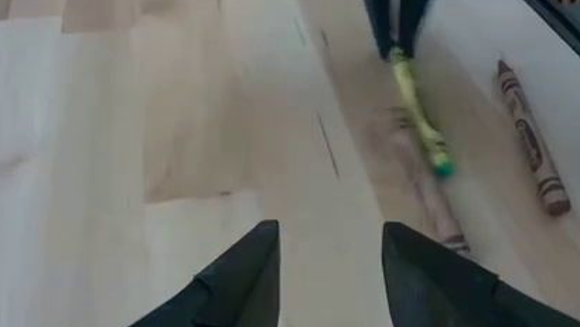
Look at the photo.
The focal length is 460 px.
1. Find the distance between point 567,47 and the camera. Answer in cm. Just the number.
24.9
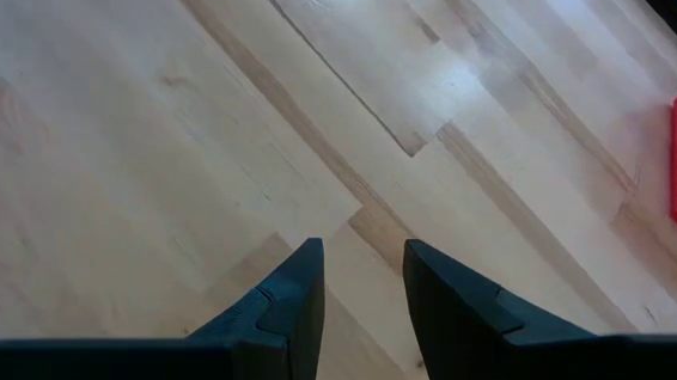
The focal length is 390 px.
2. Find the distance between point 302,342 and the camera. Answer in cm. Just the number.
6.6
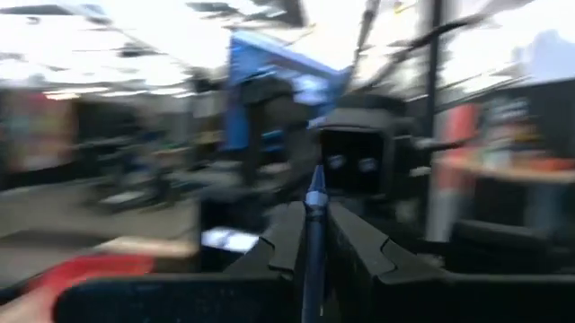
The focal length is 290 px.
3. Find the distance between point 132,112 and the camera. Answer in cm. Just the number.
391.0
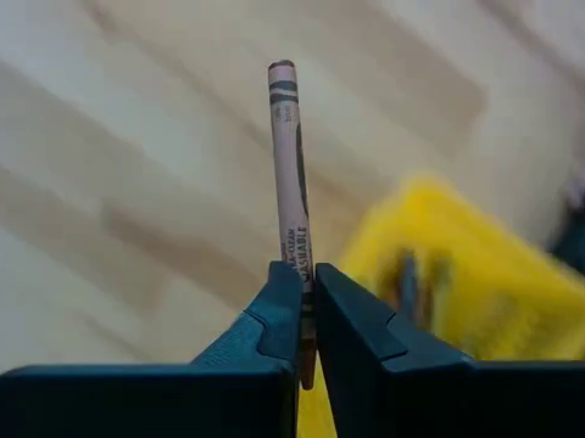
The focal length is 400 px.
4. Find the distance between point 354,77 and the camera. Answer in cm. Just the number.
21.2
